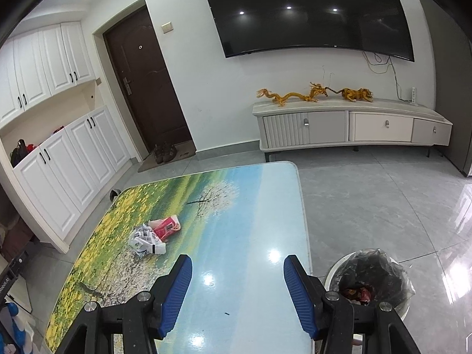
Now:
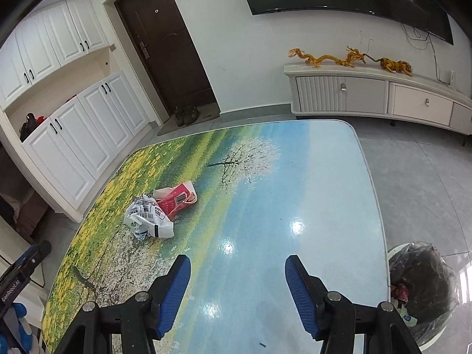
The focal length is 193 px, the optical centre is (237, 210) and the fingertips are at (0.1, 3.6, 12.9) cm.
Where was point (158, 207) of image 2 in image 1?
[154, 232]
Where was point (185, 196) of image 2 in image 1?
[172, 226]
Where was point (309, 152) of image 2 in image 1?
[260, 191]
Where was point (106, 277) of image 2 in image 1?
[112, 286]
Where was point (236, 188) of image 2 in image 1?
[207, 219]
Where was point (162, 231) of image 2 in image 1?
[158, 249]
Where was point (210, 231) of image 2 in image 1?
[190, 248]
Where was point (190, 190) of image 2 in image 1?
[175, 221]
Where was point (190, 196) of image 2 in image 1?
[175, 225]
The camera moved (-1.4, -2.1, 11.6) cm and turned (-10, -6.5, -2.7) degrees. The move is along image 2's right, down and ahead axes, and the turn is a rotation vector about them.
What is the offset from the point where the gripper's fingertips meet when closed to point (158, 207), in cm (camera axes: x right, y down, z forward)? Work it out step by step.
In image 1: (154, 232)
Lens distortion: too large to triangulate
Estimated depth ≈ 24.3 cm
Right of the camera ≈ -10.6 cm
Down from the camera ≈ -0.5 cm
Offset = (right, down, depth) - fingertips = (-10.6, -0.5, 24.3) - (0.1, 3.6, 12.9) = (-10.7, -4.1, 11.4) cm
Would closing now pinch that exact spot? no
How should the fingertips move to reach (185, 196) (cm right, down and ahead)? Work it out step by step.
In image 1: (172, 226)
Lens distortion: too large to triangulate
Estimated depth ≈ 26.0 cm
Right of the camera ≈ -7.2 cm
Down from the camera ≈ -1.9 cm
Offset = (right, down, depth) - fingertips = (-7.2, -1.9, 26.0) - (0.1, 3.6, 12.9) = (-7.3, -5.5, 13.1) cm
Would closing now pinch that exact spot? no
